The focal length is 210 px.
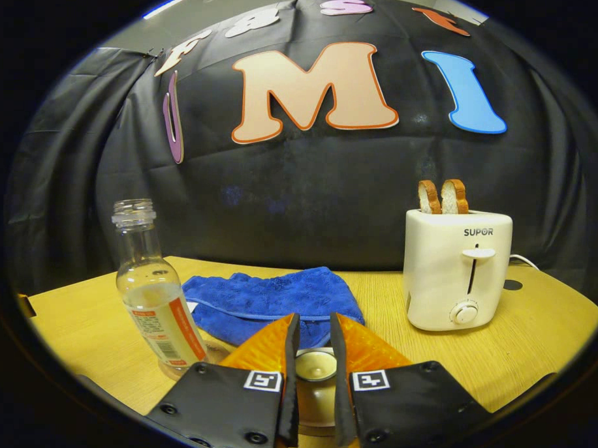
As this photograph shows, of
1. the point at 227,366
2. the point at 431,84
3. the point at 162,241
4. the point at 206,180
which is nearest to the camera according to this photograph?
the point at 227,366

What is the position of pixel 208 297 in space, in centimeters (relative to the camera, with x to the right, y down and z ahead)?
(-15.7, 13.9, 31.2)

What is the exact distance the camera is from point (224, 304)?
0.293 metres

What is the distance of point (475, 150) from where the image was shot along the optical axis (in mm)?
305

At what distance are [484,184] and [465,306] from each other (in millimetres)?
332

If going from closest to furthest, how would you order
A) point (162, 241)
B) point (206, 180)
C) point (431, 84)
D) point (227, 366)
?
point (227, 366) → point (431, 84) → point (206, 180) → point (162, 241)

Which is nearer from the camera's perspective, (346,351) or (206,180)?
(346,351)

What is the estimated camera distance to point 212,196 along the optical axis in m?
0.538

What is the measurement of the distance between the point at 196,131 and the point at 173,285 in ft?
1.749

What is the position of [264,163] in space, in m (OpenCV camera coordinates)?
(-0.082, -0.160, 0.463)

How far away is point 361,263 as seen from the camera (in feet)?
1.567

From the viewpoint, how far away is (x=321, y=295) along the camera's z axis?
0.948 ft

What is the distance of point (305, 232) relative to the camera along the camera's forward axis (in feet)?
1.616

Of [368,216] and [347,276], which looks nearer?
[368,216]

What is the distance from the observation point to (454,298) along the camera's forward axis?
178mm

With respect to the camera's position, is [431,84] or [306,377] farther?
[431,84]

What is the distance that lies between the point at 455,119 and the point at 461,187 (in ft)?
0.770

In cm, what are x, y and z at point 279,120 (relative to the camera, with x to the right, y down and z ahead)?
(-4.8, -26.5, 41.7)

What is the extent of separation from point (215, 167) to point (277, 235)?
0.872ft

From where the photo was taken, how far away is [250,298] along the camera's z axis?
1.004ft

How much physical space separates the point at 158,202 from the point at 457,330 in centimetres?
88.4

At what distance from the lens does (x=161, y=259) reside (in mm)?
155

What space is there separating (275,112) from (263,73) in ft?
0.507
